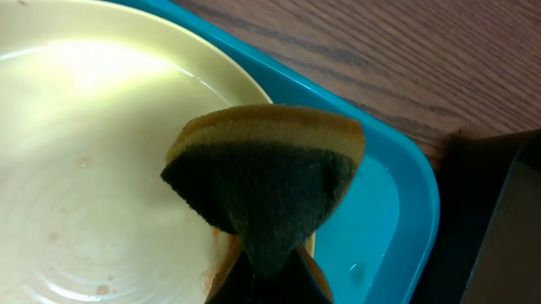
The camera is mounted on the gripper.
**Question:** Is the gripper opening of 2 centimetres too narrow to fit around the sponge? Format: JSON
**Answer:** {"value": true}

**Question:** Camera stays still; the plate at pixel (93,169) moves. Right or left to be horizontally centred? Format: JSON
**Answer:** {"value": "right"}

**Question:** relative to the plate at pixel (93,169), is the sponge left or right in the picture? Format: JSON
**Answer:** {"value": "right"}

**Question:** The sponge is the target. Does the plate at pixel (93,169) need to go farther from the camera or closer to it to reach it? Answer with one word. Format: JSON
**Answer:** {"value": "closer"}

